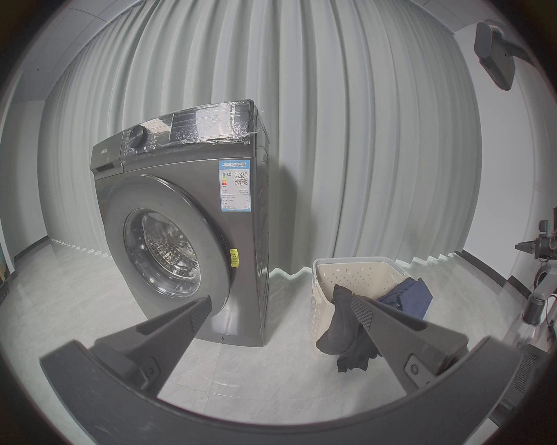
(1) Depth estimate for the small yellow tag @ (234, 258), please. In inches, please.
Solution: About 14.3 inches.
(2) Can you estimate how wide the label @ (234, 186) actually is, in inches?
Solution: About 2.6 inches.
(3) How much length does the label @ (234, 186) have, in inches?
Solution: About 4.3 inches.
